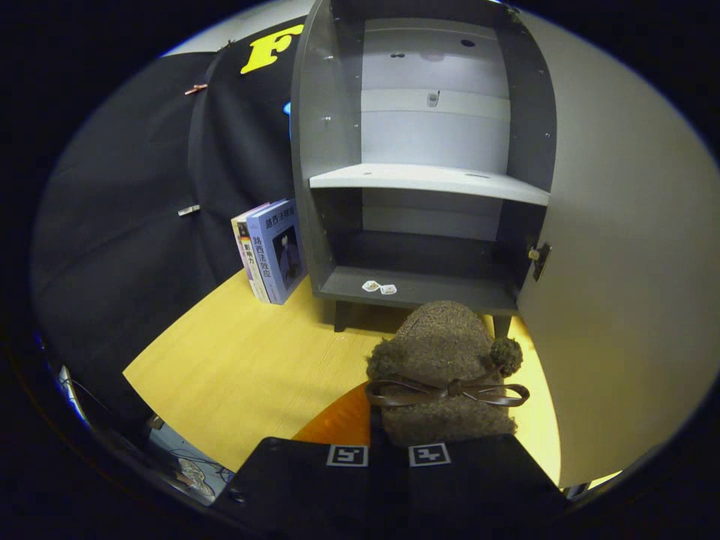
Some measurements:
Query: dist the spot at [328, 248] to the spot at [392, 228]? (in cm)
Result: ~24.1 centimetres
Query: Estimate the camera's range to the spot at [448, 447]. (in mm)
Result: ~60 millimetres
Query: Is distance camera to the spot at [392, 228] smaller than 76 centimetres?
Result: Yes
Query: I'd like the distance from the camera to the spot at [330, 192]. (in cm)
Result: ~39.5 centimetres
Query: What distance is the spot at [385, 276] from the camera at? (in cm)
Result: ~41.8 centimetres
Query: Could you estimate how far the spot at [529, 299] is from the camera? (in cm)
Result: ~27.5 centimetres
